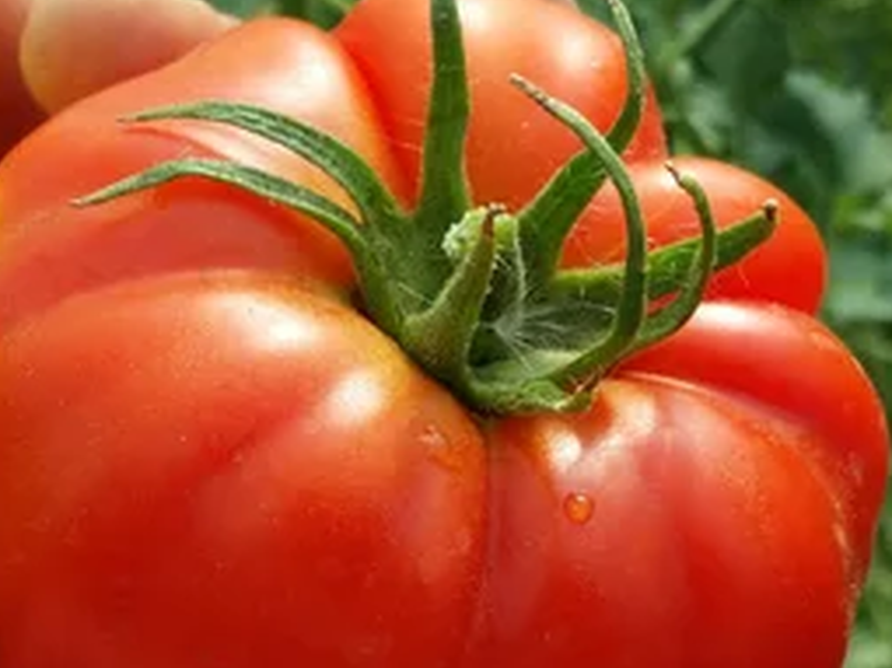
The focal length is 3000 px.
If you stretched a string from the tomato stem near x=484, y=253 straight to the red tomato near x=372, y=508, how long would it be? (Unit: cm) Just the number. 2.4
